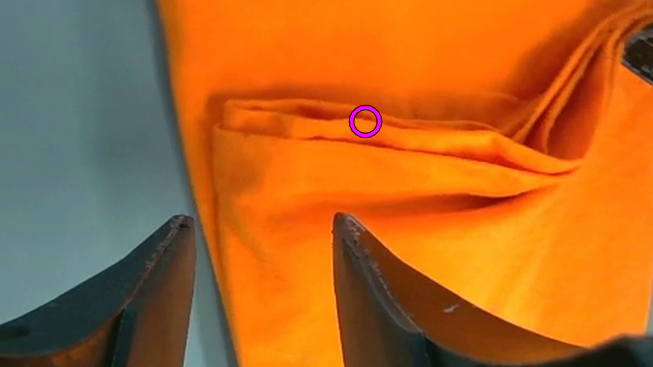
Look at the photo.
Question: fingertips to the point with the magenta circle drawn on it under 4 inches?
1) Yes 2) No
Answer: 1

